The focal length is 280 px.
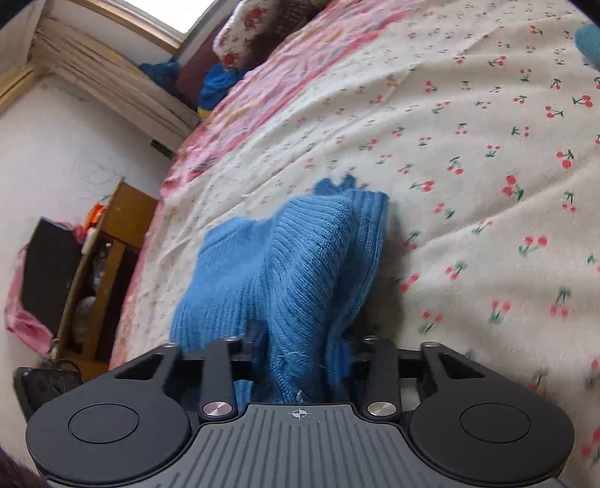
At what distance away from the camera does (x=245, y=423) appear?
5.2 cm

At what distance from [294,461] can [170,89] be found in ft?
8.393

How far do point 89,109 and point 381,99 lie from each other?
2.692m

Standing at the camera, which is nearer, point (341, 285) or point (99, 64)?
point (341, 285)

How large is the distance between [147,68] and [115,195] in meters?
1.312

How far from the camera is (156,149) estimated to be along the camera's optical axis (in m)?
2.208

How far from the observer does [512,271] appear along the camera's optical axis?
112 millimetres

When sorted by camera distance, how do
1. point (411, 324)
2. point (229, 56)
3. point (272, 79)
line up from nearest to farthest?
point (411, 324), point (272, 79), point (229, 56)

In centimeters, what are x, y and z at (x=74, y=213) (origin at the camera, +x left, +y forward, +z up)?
(160.7, 148.5, 32.6)

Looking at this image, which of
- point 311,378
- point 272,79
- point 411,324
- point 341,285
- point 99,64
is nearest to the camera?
point 311,378

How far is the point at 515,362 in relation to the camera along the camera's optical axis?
93 mm

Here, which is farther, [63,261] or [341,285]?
[63,261]

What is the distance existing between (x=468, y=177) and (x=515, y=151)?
42mm

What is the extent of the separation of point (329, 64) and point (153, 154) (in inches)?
91.71

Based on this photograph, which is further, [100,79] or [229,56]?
[100,79]

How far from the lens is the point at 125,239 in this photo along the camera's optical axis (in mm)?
1293

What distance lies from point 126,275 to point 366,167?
4.799 ft

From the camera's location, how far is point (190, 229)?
499mm

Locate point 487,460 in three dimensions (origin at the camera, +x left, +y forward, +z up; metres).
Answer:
(-0.036, 0.034, -0.039)

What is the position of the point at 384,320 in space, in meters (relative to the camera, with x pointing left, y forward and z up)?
(-0.049, 0.156, -0.036)

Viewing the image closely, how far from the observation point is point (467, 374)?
0.066 m

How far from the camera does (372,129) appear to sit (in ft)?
0.820

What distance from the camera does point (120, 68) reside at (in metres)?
1.519
